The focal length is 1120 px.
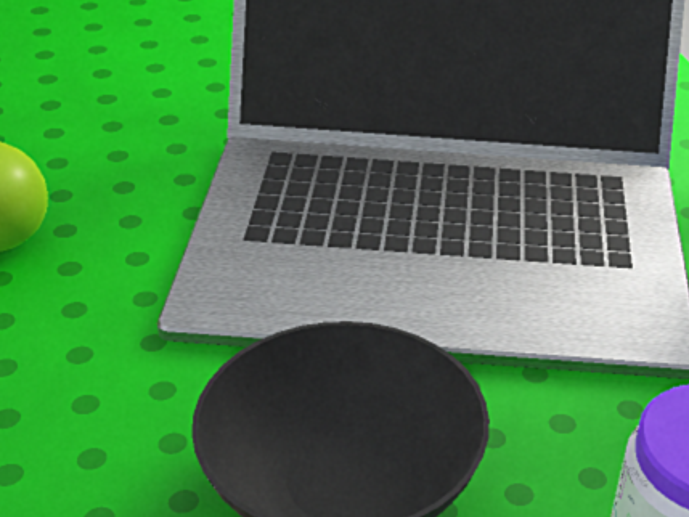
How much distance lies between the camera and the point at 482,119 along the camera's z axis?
0.852 metres

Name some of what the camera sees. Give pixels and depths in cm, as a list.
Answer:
- bowl (341,434): 63.4 cm
- laptop (450,118): 85.5 cm

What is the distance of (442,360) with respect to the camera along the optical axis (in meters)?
0.619

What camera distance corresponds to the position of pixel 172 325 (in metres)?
0.700

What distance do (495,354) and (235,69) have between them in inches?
12.93

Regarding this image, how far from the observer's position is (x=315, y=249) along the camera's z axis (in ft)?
2.492

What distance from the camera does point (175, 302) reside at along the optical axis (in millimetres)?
717

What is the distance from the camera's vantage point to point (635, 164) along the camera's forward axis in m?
0.842

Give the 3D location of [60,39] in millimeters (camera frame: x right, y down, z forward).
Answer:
(-248, -191, 1025)

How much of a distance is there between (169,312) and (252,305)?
0.168ft

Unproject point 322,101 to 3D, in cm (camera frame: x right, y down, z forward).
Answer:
(-1.7, -11.8, 86.4)

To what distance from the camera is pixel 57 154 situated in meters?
0.875

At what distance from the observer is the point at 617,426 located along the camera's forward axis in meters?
0.642

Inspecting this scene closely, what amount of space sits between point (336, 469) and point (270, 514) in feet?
0.163

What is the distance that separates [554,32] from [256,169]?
0.806ft
